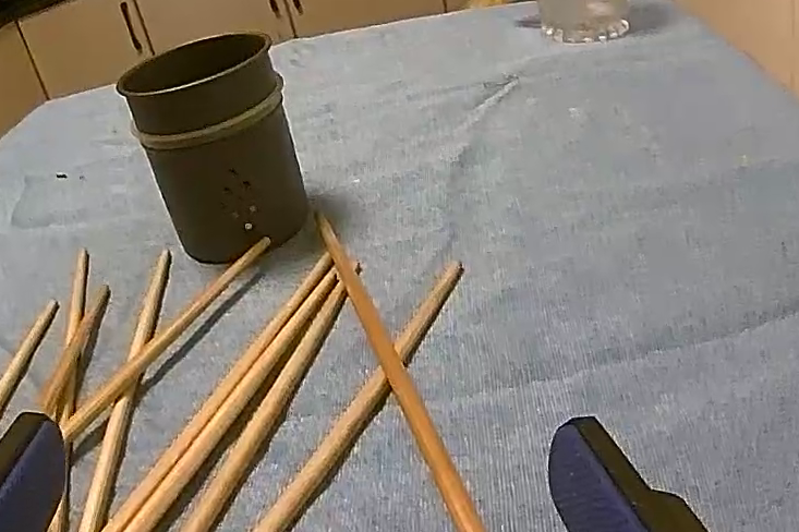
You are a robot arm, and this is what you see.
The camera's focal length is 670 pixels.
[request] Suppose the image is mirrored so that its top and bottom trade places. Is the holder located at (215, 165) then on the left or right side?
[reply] left
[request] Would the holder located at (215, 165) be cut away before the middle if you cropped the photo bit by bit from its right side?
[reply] no
